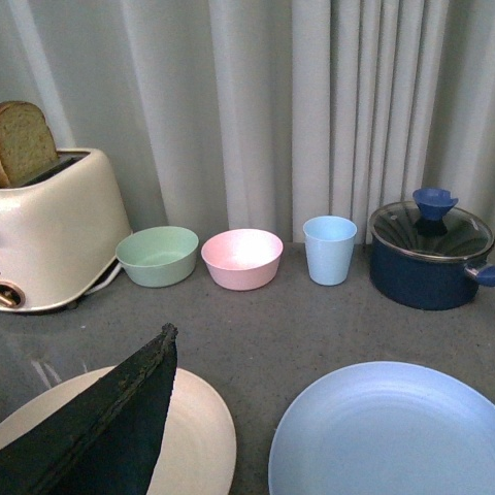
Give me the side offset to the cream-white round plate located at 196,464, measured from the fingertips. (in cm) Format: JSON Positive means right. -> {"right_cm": -10.6}
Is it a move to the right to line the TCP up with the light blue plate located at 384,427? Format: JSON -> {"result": true}
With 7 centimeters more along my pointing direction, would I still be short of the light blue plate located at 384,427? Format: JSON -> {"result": true}
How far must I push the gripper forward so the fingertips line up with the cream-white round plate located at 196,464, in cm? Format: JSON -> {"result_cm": 13.6}
